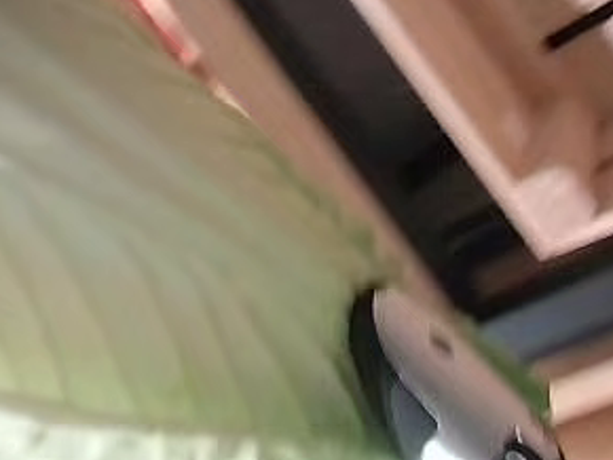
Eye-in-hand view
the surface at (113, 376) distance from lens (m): 0.11
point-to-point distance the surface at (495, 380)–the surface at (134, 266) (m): 0.09
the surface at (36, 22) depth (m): 0.11
